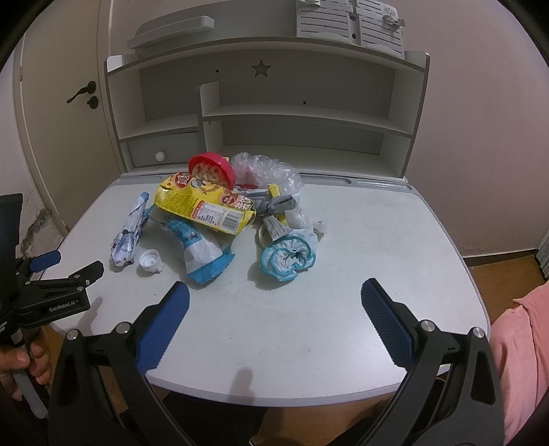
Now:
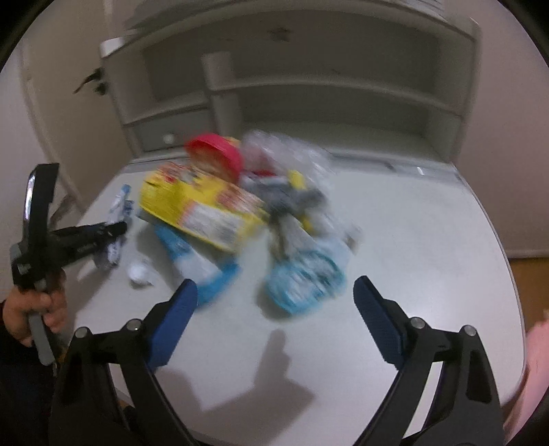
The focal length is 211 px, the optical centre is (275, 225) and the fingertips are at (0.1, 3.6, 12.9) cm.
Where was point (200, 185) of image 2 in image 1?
[206, 190]
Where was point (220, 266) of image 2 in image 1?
[222, 250]
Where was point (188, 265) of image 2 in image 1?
[198, 249]
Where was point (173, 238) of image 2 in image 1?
[186, 229]
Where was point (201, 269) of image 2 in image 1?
[209, 252]
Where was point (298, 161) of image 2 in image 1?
[275, 176]
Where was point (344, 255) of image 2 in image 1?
[314, 239]
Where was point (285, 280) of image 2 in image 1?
[273, 255]
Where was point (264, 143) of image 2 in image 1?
[248, 162]
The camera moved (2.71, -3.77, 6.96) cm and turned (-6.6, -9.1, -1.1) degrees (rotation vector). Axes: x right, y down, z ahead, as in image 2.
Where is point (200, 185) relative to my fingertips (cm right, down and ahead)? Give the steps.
Match in image 1: (206, 190)
Lens distortion: small
With the camera's turn undone = (206, 190) rotated by (6.6, 9.1, 1.1) degrees = (241, 165)
Disparity in x = 241 - 200 = 41 px
Pixels from centre = 241 - 275 = -34 px
Depth = (focal length * move right - pixels from centre * move ahead) / disparity = (211 * 2.71 - (-34) * 6.96) / 41 = (571.81 - (-236.64)) / 41 = 808.45 / 41 = 19.7 cm
Right of the camera ≈ -7.4 cm
Down from the camera ≈ -3.9 cm
Offset = (right, down, depth) - fingertips = (-7.4, -3.9, 19.7) - (0.1, 3.6, 12.9) = (-7.5, -7.5, 6.8) cm
Between the fingers? no
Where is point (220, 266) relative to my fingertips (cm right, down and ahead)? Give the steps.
Match in image 1: (222, 250)
Lens distortion: small
With the camera's turn undone = (222, 250) rotated by (6.6, 9.1, 1.1) degrees = (257, 225)
Disparity in y = 225 - 266 = -41 px
Pixels from centre = 225 - 225 = 0 px
Depth = (focal length * move down - pixels from centre * move ahead) / disparity = (211 * (-3.77) - 0 * 6.96) / (-41) = (-795.47 - 0) / (-41) = -795.47 / (-41) = 19.4 cm
Right of the camera ≈ -5.3 cm
Down from the camera ≈ 3.9 cm
Offset = (right, down, depth) - fingertips = (-5.3, 3.9, 19.4) - (0.1, 3.6, 12.9) = (-5.4, 0.3, 6.5) cm
Between the fingers? no
